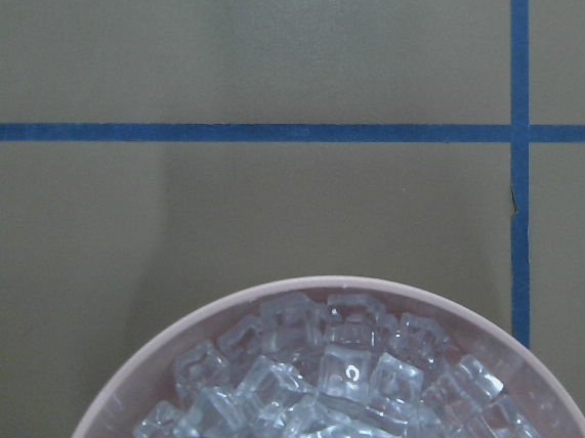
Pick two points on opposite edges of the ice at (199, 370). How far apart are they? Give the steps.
True span ≈ 2.4 cm
Endpoints: (175, 385), (223, 357)
Span in the image = √((223 - 175)² + (385 - 357)²) = 56 px
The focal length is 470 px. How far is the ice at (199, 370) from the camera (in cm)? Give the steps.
Distance from the camera = focal length × true span / span in the image = 470 × 2.4 / 56 = 20.1 cm
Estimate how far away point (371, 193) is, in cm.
26.1
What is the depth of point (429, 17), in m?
0.263
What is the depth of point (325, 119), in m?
0.262
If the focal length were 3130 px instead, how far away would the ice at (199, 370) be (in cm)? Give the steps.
Distance from the camera = focal length × true span / span in the image = 3130 × 2.4 / 56 = 134.1 cm
